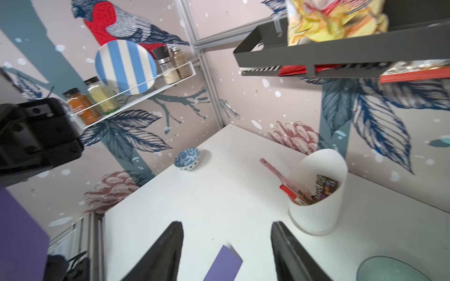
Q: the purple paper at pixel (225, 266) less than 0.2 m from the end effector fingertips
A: no
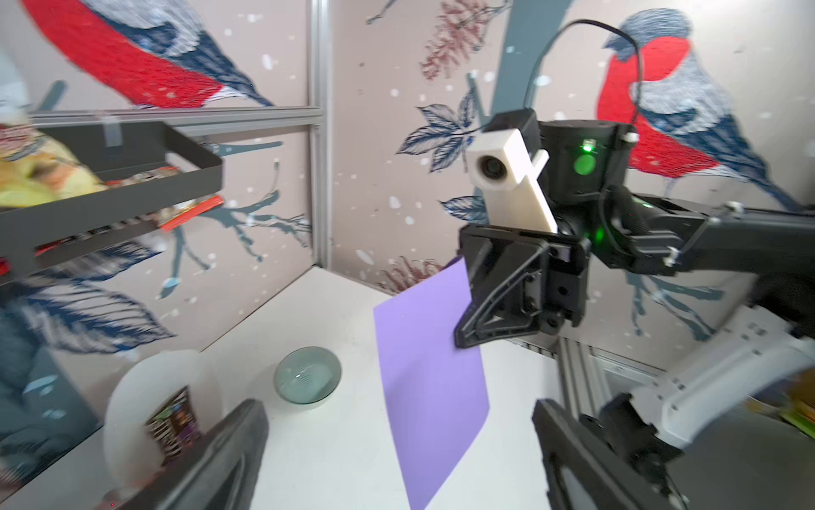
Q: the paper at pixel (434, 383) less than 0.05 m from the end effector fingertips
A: no
